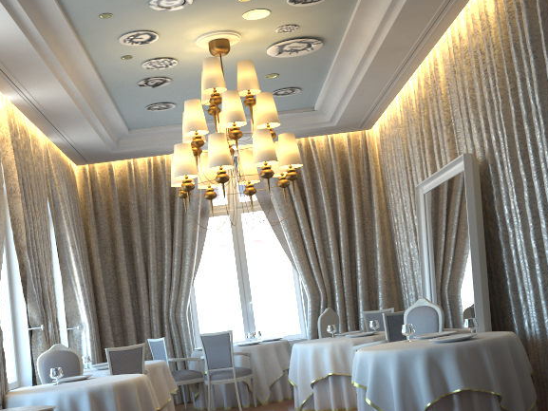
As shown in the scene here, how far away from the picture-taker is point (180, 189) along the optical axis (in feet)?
29.9

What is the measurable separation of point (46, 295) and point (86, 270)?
9.59 ft

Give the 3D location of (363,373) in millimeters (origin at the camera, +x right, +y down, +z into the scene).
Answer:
(815, 1541, 7784)

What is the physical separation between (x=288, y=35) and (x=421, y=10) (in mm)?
1642

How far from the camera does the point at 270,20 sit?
8904 mm

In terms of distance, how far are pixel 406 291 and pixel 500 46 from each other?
5.89m

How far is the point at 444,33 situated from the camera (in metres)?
9.37

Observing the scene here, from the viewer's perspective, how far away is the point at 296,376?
1083 centimetres

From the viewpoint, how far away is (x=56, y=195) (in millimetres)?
12055

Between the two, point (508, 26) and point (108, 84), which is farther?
point (108, 84)

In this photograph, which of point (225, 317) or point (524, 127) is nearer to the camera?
point (524, 127)

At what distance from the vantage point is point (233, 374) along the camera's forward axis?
11278mm

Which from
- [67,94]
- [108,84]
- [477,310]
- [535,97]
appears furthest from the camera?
[108,84]

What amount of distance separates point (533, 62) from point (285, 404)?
20.3 feet

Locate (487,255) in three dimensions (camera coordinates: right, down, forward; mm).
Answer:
(2262, 534, 9082)

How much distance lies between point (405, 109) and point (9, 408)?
7.19m

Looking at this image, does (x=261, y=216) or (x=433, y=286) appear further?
(x=261, y=216)

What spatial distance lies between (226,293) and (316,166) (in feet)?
24.0

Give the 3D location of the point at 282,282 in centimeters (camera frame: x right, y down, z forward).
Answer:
(20, 188, 2066)

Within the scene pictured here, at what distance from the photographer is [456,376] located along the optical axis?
7192mm

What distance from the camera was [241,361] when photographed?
11937 millimetres

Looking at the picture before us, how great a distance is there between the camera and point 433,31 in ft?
30.3

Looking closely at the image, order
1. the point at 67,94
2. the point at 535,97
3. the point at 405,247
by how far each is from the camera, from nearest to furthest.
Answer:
the point at 535,97, the point at 67,94, the point at 405,247
